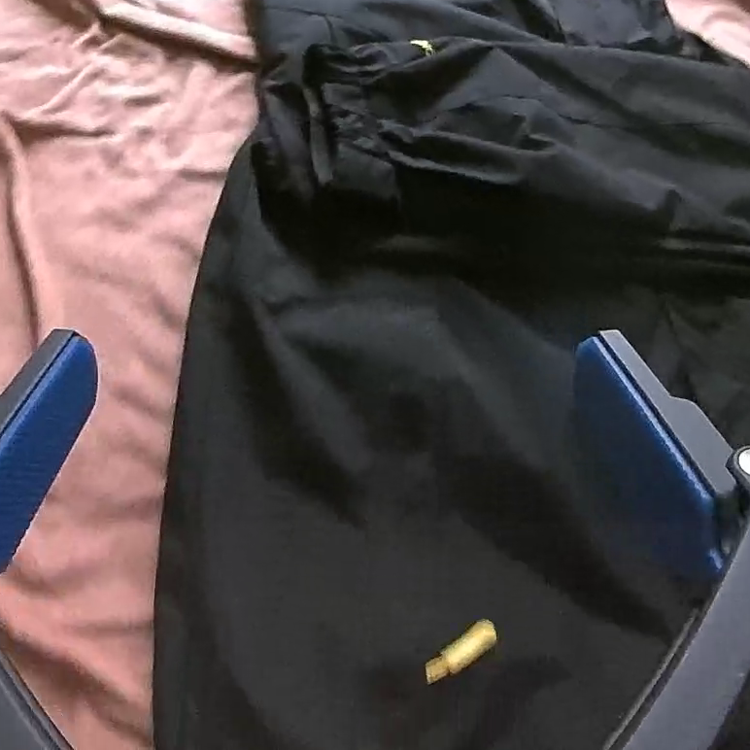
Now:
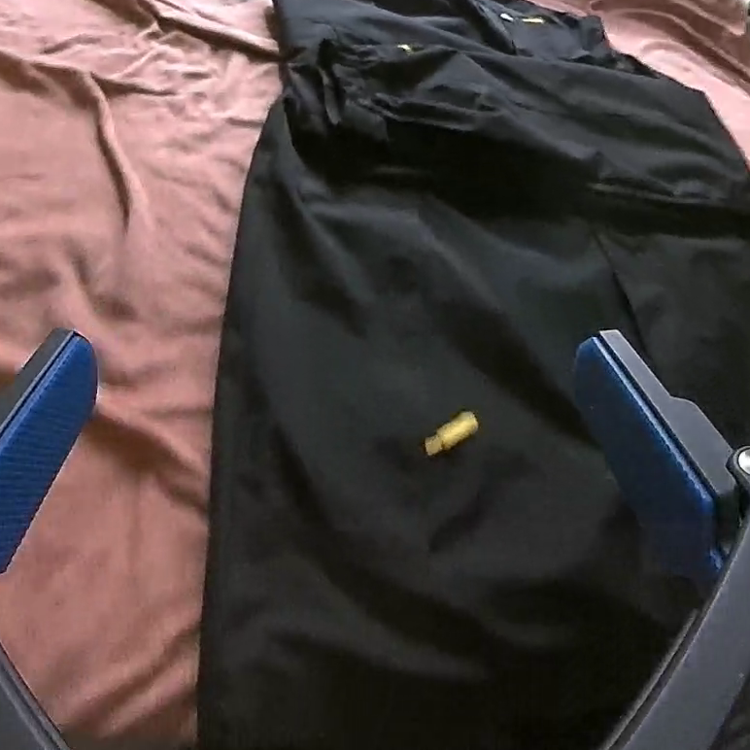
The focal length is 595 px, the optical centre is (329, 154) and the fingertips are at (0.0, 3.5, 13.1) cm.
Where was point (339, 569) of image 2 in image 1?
out of view
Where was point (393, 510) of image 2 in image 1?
[378, 747]
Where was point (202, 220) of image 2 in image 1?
[136, 343]
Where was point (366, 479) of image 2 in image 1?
[347, 723]
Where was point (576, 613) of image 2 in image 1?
out of view
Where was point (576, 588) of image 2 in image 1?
out of view
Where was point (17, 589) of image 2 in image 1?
out of view
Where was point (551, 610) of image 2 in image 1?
out of view
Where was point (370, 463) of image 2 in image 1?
[354, 703]
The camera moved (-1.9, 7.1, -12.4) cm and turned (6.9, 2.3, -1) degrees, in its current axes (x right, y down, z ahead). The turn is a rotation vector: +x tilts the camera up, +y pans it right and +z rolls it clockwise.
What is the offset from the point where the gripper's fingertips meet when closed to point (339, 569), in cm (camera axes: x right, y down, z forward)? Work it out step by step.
Match in image 1: out of view, so can't triangulate
Depth by eye ≈ 20.4 cm
Right of the camera ≈ 0.4 cm
Down from the camera ≈ 17.3 cm
From the fingertips = (right, down, depth) − fingertips = (0.4, 17.3, 20.4) − (0.0, 3.5, 13.1) = (0.4, 13.8, 7.3) cm
Between the fingers? no
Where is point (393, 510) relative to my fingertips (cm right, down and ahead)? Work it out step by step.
Match in image 1: (378, 747)
Lens distortion: too large to triangulate
Depth by eye ≈ 22.9 cm
Right of the camera ≈ 2.9 cm
Down from the camera ≈ 15.8 cm
From the fingertips = (right, down, depth) − fingertips = (2.9, 15.8, 22.9) − (0.0, 3.5, 13.1) = (2.9, 12.3, 9.8) cm
Between the fingers? no
